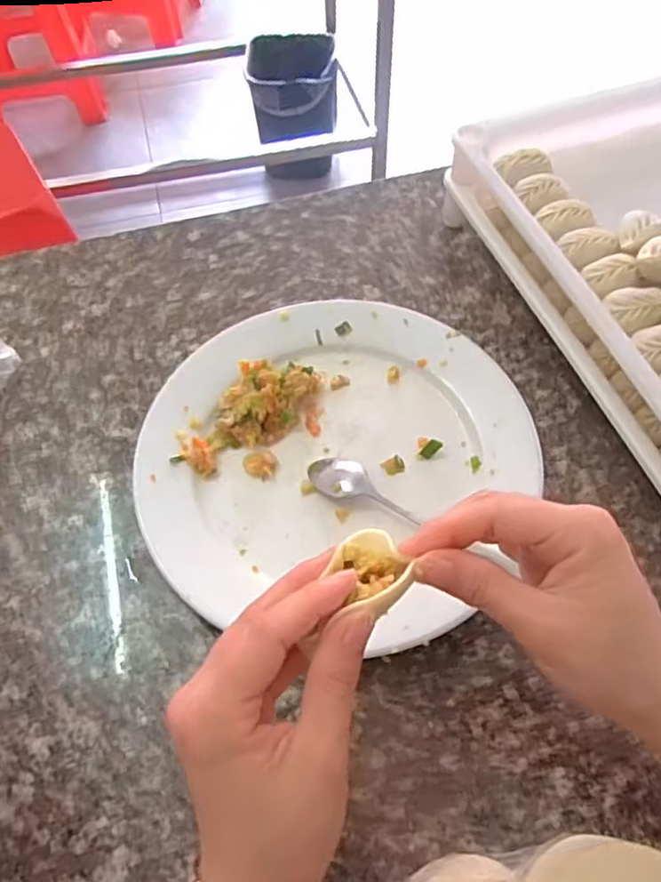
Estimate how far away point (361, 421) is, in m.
0.398
